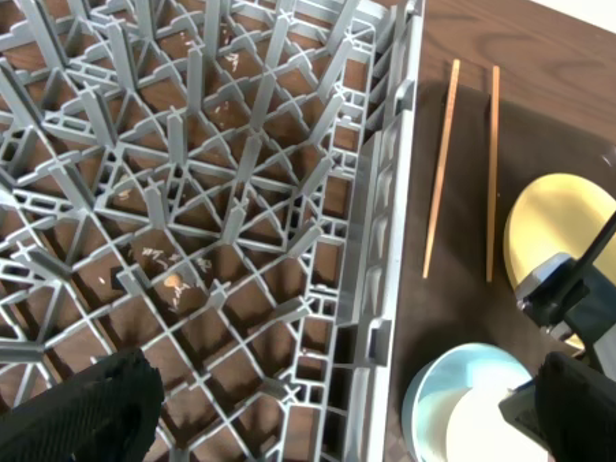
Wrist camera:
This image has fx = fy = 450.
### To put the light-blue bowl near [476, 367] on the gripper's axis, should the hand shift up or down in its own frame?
down

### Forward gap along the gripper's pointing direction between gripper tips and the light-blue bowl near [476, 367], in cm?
around 20.0cm

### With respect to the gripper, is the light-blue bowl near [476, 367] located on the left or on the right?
right

